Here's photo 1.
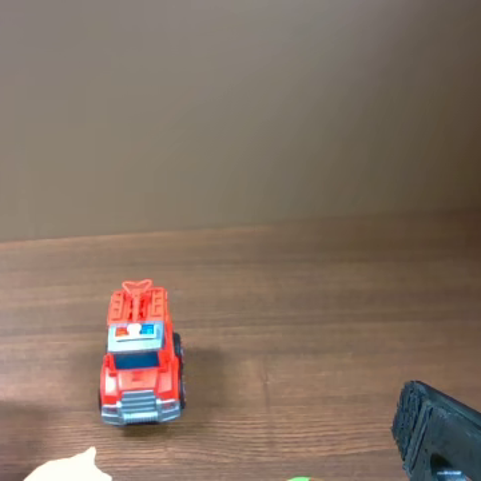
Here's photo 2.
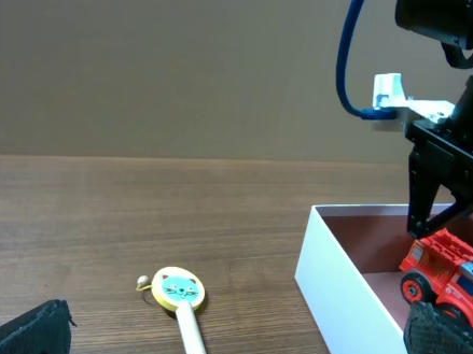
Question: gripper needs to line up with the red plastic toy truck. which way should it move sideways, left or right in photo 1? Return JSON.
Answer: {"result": "left"}

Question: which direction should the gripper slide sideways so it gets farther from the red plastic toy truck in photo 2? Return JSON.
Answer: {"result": "left"}

